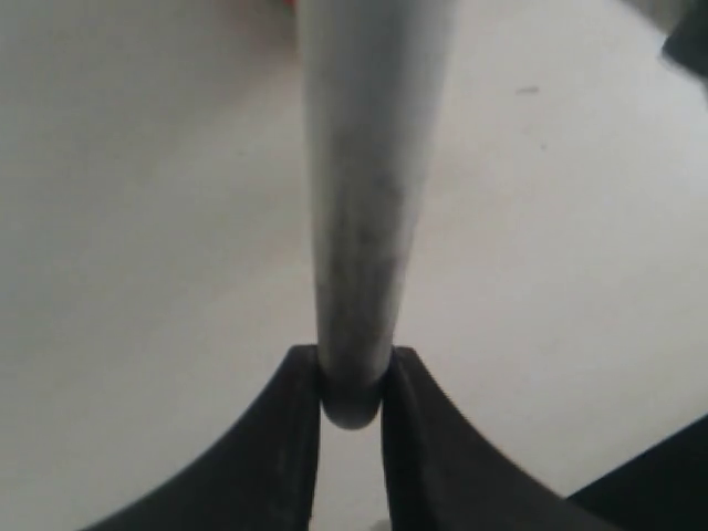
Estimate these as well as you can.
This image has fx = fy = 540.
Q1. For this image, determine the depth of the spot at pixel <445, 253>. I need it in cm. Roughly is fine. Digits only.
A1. 30

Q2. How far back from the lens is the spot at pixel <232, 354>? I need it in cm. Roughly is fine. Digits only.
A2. 29

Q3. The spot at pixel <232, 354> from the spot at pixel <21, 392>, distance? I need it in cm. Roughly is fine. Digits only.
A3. 10

